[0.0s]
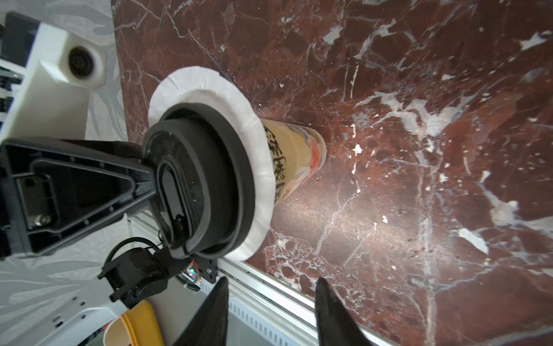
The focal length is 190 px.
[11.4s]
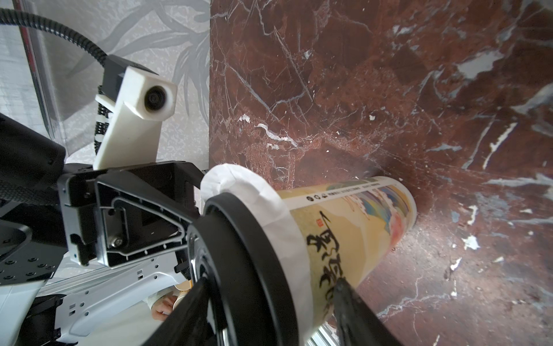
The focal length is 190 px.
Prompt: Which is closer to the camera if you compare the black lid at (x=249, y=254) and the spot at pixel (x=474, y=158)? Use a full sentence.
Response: Of the black lid at (x=249, y=254) and the spot at pixel (x=474, y=158), nearest the camera position is the black lid at (x=249, y=254).

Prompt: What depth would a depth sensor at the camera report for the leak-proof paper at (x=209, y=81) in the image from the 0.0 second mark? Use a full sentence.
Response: From the lens, the leak-proof paper at (x=209, y=81) in the image from the 0.0 second mark is about 10.8 cm away.

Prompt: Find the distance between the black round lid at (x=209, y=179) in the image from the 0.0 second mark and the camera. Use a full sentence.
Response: The estimated depth of the black round lid at (x=209, y=179) in the image from the 0.0 second mark from the camera is 9.4 cm.

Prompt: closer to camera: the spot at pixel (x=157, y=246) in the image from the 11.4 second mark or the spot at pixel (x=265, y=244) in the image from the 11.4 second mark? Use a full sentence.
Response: In the depth comparison of the spot at pixel (x=157, y=246) in the image from the 11.4 second mark and the spot at pixel (x=265, y=244) in the image from the 11.4 second mark, the closer one is the spot at pixel (x=265, y=244) in the image from the 11.4 second mark.

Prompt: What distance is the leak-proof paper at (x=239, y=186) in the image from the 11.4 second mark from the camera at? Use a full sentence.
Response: The scene depth at the leak-proof paper at (x=239, y=186) in the image from the 11.4 second mark is 9.5 cm.

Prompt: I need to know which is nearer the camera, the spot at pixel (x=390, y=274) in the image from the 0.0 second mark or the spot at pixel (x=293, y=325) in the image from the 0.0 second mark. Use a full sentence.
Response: From the camera's viewpoint, the closer of the spot at pixel (x=390, y=274) in the image from the 0.0 second mark and the spot at pixel (x=293, y=325) in the image from the 0.0 second mark is the spot at pixel (x=390, y=274) in the image from the 0.0 second mark.

